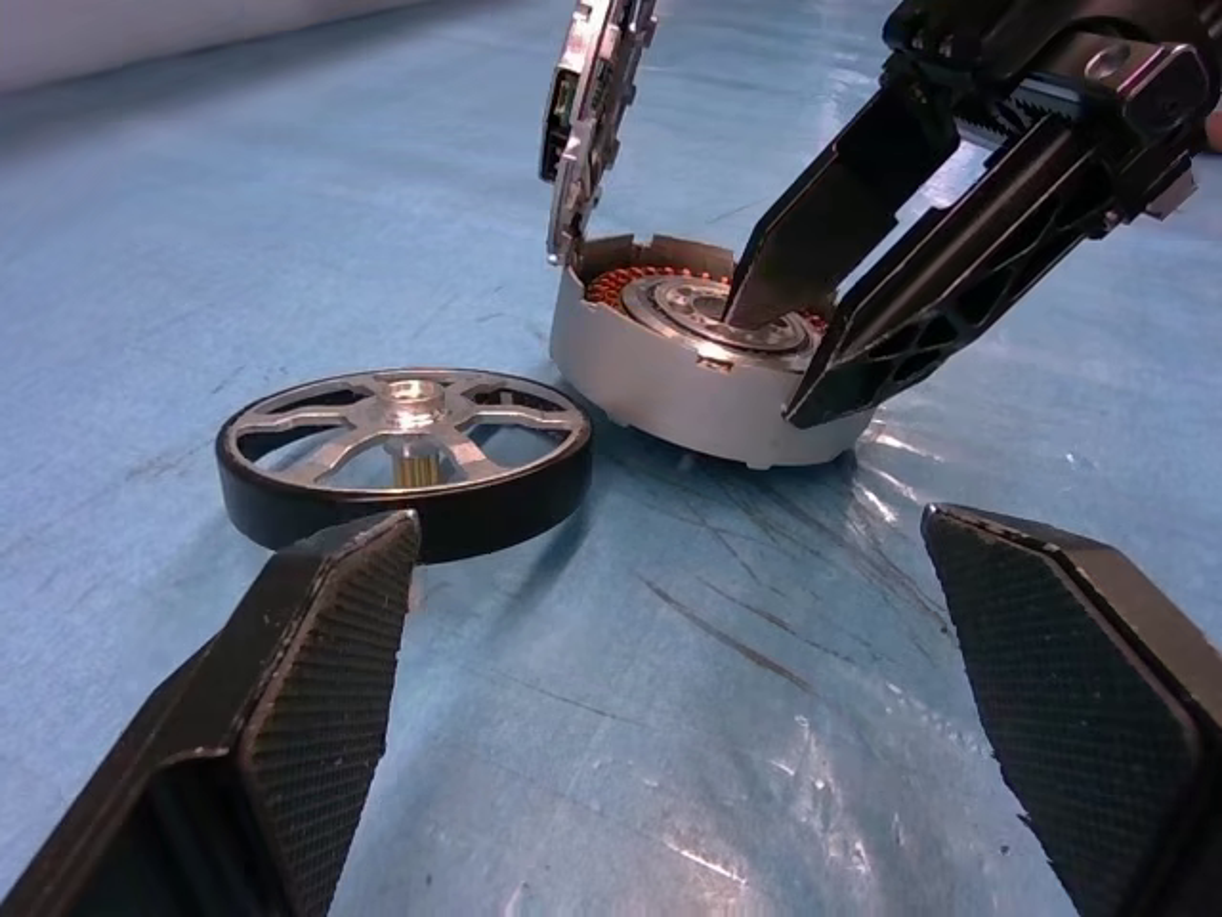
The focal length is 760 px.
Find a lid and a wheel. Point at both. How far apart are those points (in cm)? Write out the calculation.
Lid: at (613, 29), depth ~ 15.0 cm
Wheel: at (302, 469), depth ~ 14.9 cm
Gap in the image plane ~ 10.7 cm
Depth gap = 15.0 - 14.9 = 0.1 cm
Straight-line distance = sqrt(gap in the image plane**2 + depth gap**2) = sqrt(10.7**2 + 0.1**2) = 10.7 cm
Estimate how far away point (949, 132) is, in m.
0.178
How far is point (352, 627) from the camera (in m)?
0.082
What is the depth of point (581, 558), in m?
0.180
